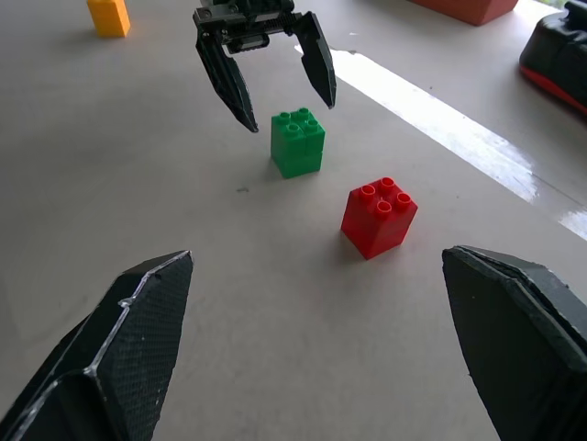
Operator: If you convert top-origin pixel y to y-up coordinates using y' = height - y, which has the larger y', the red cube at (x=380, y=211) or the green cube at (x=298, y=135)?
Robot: the green cube
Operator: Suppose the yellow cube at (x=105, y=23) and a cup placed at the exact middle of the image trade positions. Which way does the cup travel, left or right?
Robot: left
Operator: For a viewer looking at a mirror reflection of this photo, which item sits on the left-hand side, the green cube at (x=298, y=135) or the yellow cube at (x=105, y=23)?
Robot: the green cube
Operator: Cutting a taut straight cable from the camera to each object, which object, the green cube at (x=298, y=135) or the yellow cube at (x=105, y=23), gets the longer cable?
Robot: the yellow cube
